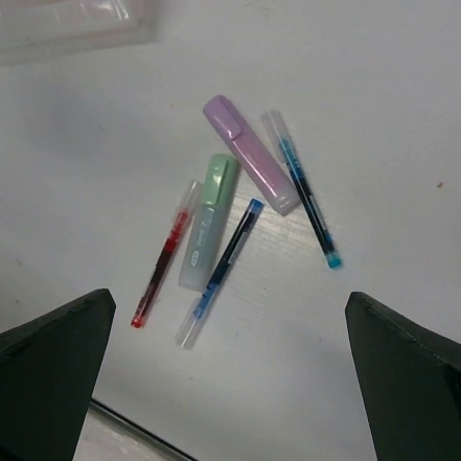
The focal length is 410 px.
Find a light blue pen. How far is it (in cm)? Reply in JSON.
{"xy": [277, 130], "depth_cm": 33.9}
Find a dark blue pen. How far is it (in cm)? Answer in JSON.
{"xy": [188, 333], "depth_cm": 35.4}
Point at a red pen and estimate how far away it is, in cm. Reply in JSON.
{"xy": [186, 208], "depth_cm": 36.2}
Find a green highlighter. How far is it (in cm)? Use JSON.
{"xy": [219, 187], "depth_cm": 34.5}
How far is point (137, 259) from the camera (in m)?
0.374
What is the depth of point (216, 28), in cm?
36.6
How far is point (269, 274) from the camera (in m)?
0.336
